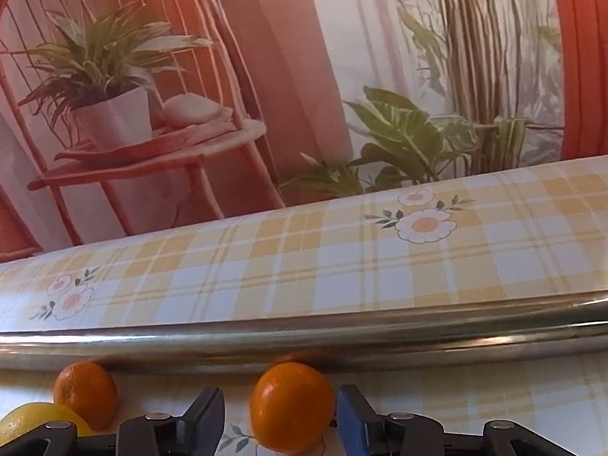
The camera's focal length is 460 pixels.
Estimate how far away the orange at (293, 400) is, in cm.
19.2
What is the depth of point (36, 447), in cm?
7.7
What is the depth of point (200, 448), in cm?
10.5
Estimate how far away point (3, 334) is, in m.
0.276
